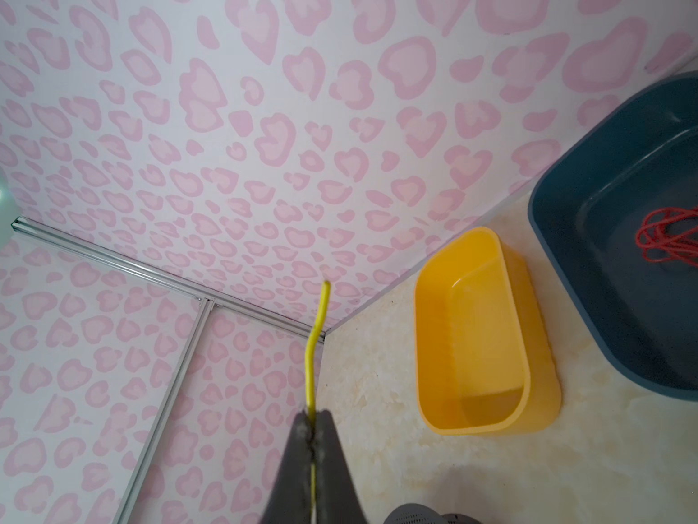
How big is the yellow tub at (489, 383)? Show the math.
True span ≈ 23.9 cm
Edge pixels: (481, 227), (491, 434)
Apparent span = √((491 − 481)² + (434 − 227)²) = 207 px
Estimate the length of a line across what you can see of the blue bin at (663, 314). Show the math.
True span ≈ 24.8 cm
Edge pixels: (637, 94), (637, 382)
Apparent span = 382 − 94 = 288 px
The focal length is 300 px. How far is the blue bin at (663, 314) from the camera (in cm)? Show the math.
Distance from the camera = focal length × true span ÷ apparent span = 300 × 24.8 ÷ 288 = 25.8 cm
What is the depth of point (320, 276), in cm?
80.1
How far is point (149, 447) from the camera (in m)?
0.729
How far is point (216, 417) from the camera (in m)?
0.843
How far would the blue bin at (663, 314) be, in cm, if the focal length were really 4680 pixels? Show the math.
Distance from the camera = focal length × true span ÷ apparent span = 4680 × 24.8 ÷ 288 = 403.0 cm
